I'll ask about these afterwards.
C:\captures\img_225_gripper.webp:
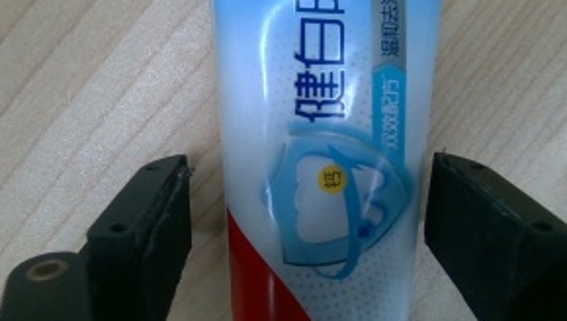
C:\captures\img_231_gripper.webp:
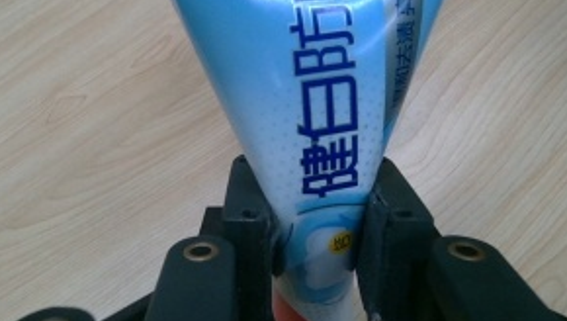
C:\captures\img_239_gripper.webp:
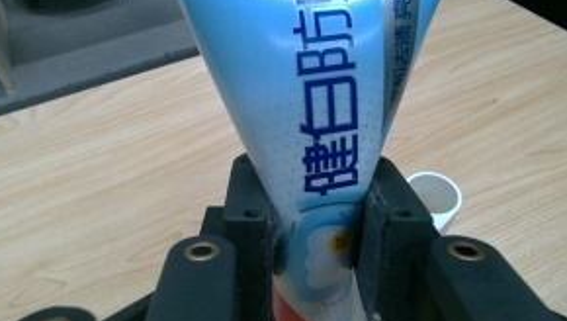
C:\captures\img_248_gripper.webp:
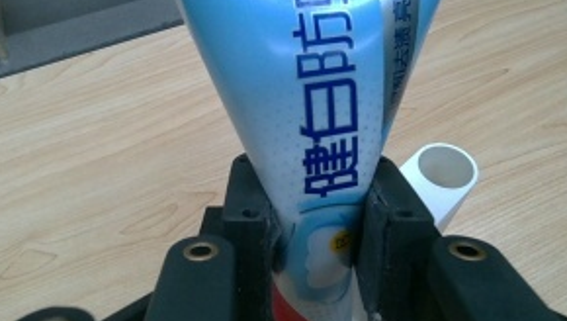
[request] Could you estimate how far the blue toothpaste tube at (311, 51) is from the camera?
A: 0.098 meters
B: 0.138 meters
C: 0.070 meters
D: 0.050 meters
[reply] C
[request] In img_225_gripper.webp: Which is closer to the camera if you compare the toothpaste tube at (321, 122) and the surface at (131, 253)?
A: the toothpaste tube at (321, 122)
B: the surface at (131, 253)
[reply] B
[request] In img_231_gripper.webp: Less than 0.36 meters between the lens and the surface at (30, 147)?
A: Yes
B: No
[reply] A
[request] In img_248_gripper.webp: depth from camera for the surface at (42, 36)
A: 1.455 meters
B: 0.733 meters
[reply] A
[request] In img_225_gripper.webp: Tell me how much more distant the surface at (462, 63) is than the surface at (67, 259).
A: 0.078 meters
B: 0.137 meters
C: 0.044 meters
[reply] C
